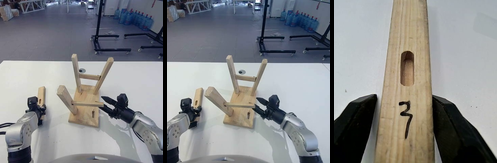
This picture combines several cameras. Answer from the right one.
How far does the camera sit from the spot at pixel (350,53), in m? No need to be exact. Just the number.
0.11
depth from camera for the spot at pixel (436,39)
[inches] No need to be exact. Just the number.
5
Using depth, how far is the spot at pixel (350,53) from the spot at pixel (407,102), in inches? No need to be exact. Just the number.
4
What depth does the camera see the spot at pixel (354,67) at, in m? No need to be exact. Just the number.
0.11
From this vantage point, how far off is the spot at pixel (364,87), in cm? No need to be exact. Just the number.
10
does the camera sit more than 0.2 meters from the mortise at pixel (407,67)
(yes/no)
No.
